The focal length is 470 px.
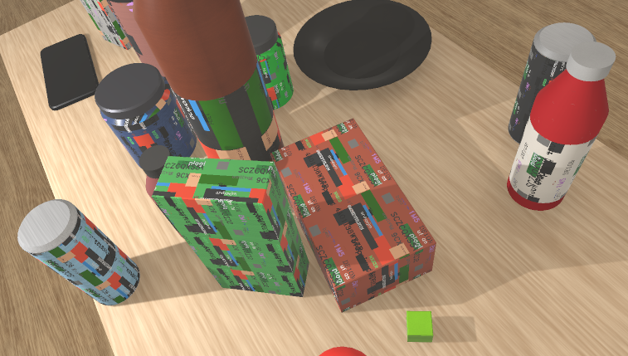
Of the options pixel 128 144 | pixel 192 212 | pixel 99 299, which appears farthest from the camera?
pixel 128 144

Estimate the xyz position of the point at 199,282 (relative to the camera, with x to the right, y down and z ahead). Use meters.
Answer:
(-0.121, 0.110, 0.499)

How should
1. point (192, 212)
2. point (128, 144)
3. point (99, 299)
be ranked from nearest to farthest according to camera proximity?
point (192, 212), point (99, 299), point (128, 144)

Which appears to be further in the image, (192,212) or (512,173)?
(512,173)

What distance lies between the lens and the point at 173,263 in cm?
51.7

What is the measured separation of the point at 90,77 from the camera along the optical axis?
2.322 ft

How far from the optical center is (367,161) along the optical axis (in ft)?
1.579

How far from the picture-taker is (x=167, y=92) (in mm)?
532

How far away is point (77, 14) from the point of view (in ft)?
2.711

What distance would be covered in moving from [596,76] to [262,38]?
337 millimetres

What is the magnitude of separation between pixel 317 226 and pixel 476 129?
24.4 centimetres

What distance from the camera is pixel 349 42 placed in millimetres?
676

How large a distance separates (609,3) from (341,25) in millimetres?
1802

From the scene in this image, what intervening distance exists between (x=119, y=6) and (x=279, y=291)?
376 millimetres

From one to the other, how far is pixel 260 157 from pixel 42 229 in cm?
21.8

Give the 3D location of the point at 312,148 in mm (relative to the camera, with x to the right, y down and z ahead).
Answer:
(-2, -31, 500)

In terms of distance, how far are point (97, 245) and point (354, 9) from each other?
481mm

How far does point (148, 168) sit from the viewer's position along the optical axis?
0.437 m

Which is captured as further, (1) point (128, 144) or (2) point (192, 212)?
(1) point (128, 144)

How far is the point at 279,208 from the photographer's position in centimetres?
37.1

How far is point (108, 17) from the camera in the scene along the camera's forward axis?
2.288 feet

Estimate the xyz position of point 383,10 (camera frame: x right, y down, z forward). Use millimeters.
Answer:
(101, -242, 687)
